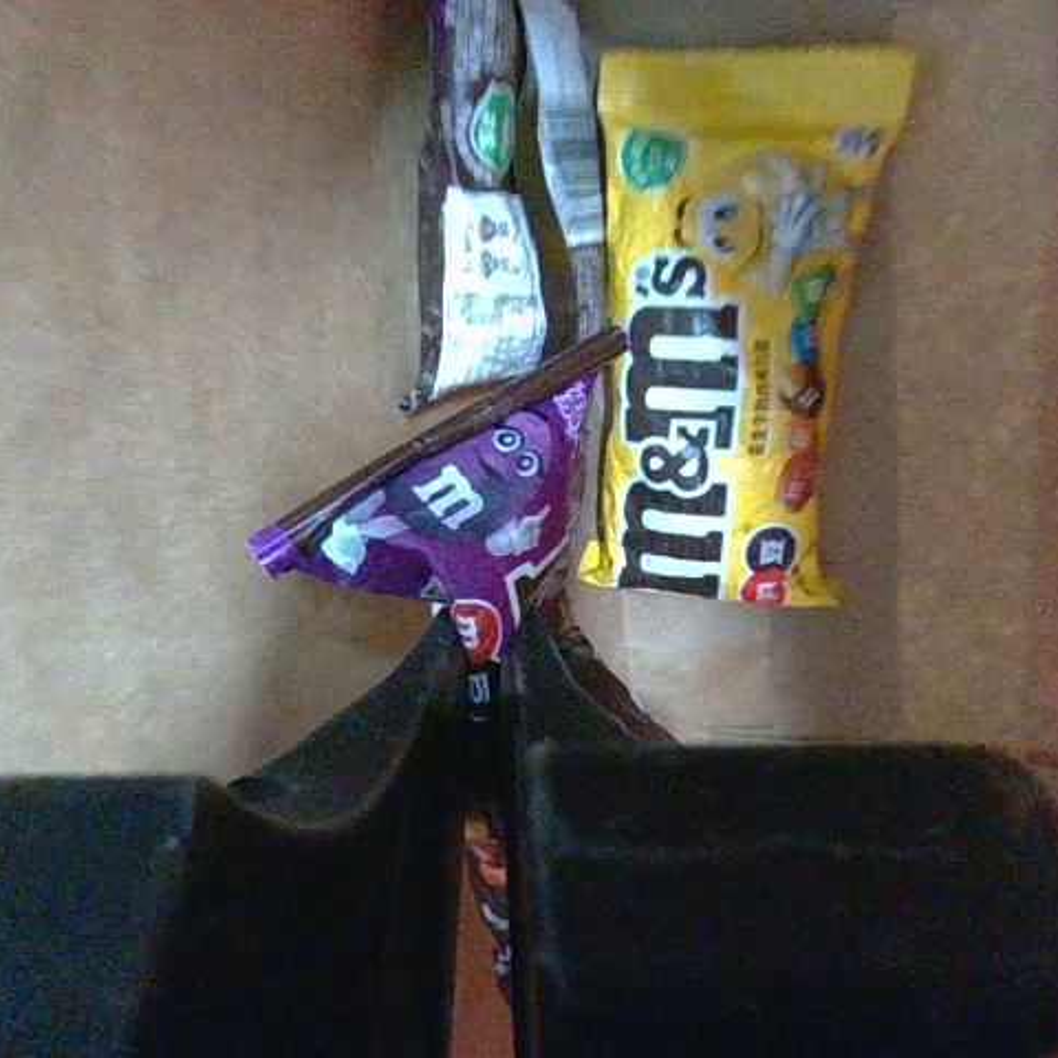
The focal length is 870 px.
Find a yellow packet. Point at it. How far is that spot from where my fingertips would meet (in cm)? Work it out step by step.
Where the fingertips would meet: at (507, 620), depth ~ 14.9 cm
Yellow packet: at (746, 155), depth ~ 18.8 cm
Forward = object depth - fingertip depth = 18.8 - 14.9 = 3.9 cm
Right of the fingertips ~ 5.1 cm
Down from the fingertips ~ -9.7 cm
Straight-line distance = sqrt(forward**2 + right**2 + down**2) = sqrt(3.9**2 + 5.1**2 + (-9.7)**2) = 11.6 cm
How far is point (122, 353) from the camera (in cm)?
12.8
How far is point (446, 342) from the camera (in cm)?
17.9
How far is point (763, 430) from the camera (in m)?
0.20
